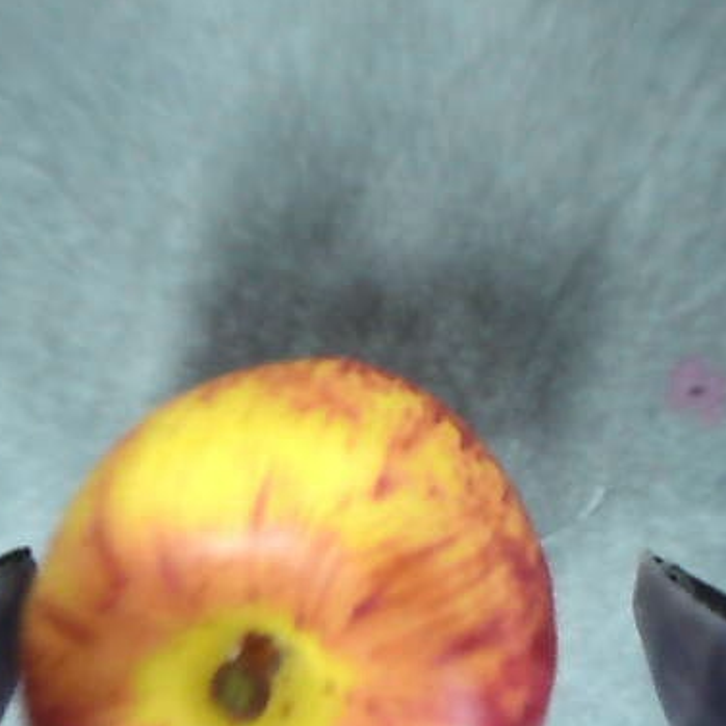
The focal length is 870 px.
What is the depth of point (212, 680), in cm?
10.5
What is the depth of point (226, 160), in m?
0.158
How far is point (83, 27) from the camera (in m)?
0.157
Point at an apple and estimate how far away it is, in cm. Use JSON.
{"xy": [291, 601], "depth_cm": 10.1}
